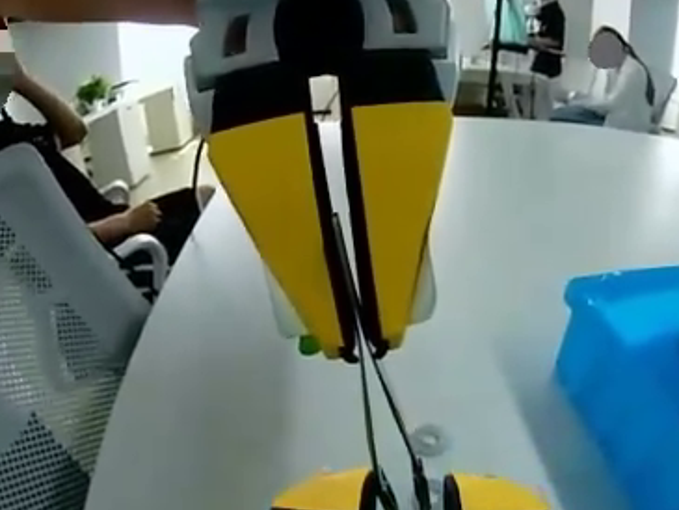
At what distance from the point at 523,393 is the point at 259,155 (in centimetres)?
16.2

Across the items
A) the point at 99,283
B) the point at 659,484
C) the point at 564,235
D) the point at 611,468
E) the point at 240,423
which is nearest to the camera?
the point at 659,484

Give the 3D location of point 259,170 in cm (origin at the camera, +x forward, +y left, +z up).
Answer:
(7.7, 1.6, 1.7)

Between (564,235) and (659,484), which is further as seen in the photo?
(564,235)

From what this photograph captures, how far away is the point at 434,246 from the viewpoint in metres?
0.291

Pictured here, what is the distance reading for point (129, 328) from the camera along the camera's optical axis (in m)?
0.241

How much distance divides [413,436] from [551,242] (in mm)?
209

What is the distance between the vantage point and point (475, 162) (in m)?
0.456

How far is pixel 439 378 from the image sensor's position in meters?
0.182

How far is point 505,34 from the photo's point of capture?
154.5 centimetres

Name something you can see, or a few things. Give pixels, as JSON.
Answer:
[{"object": "tweezers", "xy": [393, 401]}]

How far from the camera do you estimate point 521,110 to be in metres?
2.065

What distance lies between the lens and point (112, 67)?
3.476 meters

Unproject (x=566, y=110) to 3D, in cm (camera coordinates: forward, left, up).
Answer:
(196.5, -130.5, 91.0)

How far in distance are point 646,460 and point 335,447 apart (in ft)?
0.425

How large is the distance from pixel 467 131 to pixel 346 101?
22.79 inches

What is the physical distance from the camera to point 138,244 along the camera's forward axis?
2.135 feet

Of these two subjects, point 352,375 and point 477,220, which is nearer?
point 352,375
